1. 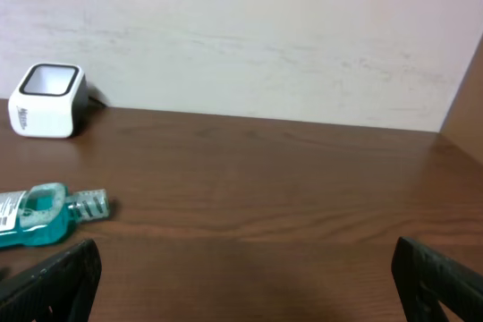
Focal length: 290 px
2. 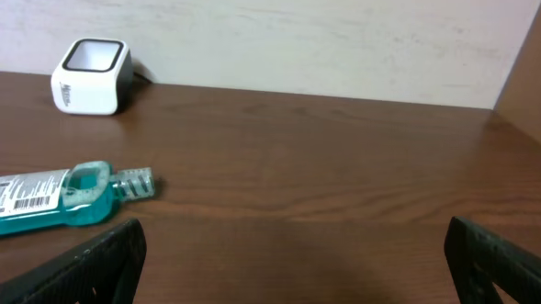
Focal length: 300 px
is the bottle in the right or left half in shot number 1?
left
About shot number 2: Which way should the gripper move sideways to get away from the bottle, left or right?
right
